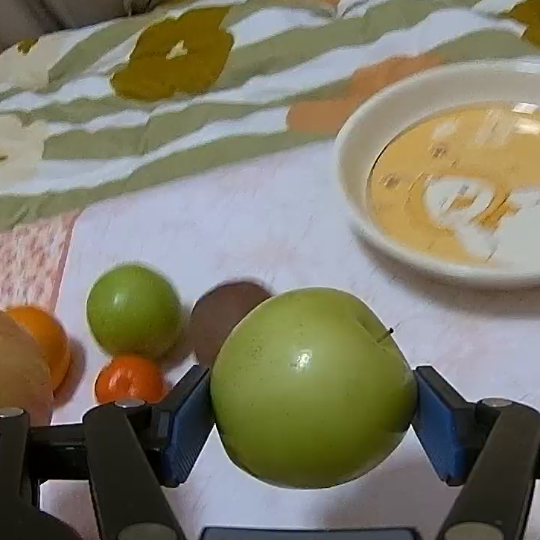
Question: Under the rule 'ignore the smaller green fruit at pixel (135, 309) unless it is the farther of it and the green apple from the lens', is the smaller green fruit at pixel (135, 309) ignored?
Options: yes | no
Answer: no

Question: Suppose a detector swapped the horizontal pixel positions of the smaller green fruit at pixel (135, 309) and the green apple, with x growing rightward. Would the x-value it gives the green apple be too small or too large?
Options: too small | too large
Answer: too small

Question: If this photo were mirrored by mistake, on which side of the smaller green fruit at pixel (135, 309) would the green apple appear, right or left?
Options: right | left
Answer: left

